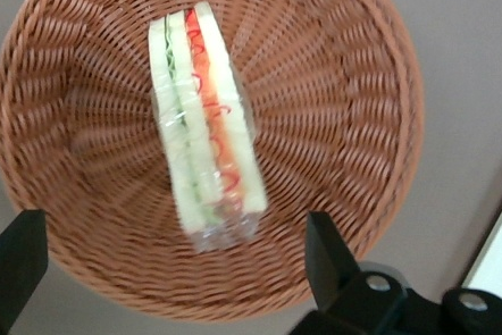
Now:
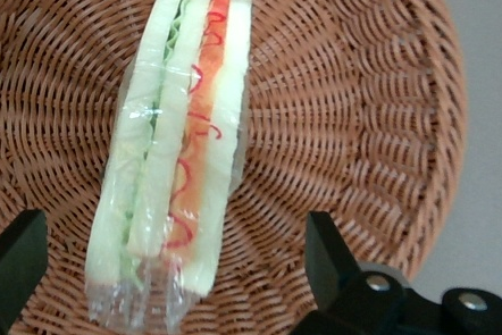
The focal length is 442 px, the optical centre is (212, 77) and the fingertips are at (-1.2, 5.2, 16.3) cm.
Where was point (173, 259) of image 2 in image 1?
[232, 197]
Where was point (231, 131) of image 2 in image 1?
[235, 104]
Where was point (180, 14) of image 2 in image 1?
[168, 44]
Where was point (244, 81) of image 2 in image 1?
[231, 68]
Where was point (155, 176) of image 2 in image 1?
[198, 153]
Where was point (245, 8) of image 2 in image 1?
[210, 18]
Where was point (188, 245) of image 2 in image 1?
[238, 185]
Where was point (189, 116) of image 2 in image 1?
[204, 108]
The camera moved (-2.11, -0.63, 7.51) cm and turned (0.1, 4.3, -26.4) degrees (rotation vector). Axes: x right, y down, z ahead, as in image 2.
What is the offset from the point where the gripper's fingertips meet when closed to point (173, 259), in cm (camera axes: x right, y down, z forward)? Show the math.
Match in image 1: (232, 197)
Lens distortion: small
Without the rotation = (232, 197) rotated by (-0.1, -4.3, 26.4) degrees = (144, 187)
Disparity in y = 187 - 259 = -72 px
Pixels from centre = 187 - 77 = 110 px
Depth = (focal length · move down - pixels from centre · move ahead) / disparity = (442 · (-0.63) - 110 · 7.51) / (-72) = (-278.46 - 826.1) / (-72) = -1104.56 / (-72) = 15.3 cm
Right of the camera = (x - centre x) · depth / focal length = (173 - 212) · 15.3 / 442 = -1.4 cm
Down from the camera = (y - centre y) · depth / focal length = (259 - 77) · 15.3 / 442 = 6.3 cm
From the fingertips = (right, down, depth) - fingertips = (-1.4, 6.3, 15.3) - (-1.2, 5.2, 16.3) = (-0.2, 1.1, -1.0) cm
Would the fingertips close on that exact spot? yes
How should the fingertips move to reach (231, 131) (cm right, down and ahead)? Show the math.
Match in image 1: (235, 104)
Lens distortion: small
Without the rotation = (235, 104) rotated by (-0.1, -4.3, 26.4) degrees = (188, 105)
Disparity in x = 188 - 231 = -43 px
Pixels from centre = 188 - 212 = -24 px
Depth = (focal length · move right - pixels from centre · move ahead) / disparity = (442 · (-2.11) - (-24) · 7.51) / (-43) = (-932.62 - (-180.24)) / (-43) = -752.38 / (-43) = 17.5 cm
Right of the camera = (x - centre x) · depth / focal length = (231 - 212) · 17.5 / 442 = 0.8 cm
Down from the camera = (y - centre y) · depth / focal length = (131 - 77) · 17.5 / 442 = 2.1 cm
From the fingertips = (right, down, depth) - fingertips = (0.8, 2.1, 17.5) - (-1.2, 5.2, 16.3) = (2.0, -3.1, 1.2) cm
Would the fingertips close on that exact spot? no
